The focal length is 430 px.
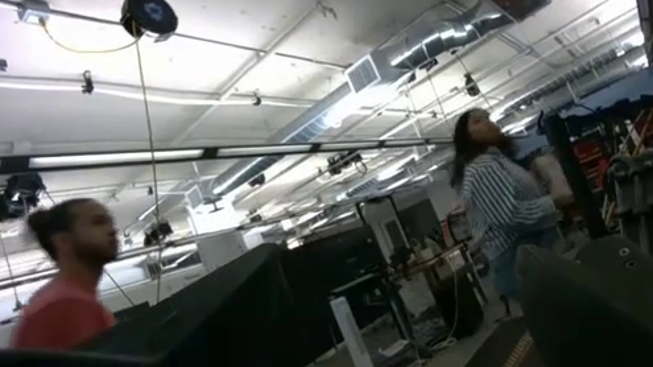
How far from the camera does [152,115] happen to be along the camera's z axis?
3696mm

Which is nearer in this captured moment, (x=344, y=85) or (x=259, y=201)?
(x=344, y=85)

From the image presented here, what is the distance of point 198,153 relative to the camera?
3.29 metres

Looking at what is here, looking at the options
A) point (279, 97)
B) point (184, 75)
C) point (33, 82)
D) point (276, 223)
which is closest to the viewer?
point (33, 82)

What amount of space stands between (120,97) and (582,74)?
15.700 feet

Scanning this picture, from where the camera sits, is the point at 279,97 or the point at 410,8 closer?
the point at 410,8

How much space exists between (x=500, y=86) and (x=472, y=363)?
3.24 metres

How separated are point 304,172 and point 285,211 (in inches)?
21.46

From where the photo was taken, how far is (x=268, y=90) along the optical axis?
157.89 inches

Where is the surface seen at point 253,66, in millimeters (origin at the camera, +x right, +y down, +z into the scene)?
(-589, -959, 3571)

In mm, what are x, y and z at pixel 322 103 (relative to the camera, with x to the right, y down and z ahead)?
(-32, -803, 4328)

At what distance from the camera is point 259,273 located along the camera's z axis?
0.09 metres

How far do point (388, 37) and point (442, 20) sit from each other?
1.622 ft

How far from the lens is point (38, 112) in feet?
10.39

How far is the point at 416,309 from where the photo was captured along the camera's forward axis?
172.07 inches

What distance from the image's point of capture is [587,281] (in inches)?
3.06

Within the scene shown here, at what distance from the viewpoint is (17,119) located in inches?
124.59

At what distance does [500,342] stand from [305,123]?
2.72 meters

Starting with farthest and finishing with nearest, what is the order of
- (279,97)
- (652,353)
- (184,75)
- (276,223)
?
1. (276,223)
2. (279,97)
3. (184,75)
4. (652,353)

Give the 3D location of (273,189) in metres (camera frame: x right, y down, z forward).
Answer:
(-0.653, 0.075, 5.453)

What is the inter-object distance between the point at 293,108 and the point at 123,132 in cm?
157.4

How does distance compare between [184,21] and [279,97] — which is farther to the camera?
[279,97]

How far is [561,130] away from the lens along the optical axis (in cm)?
113.0
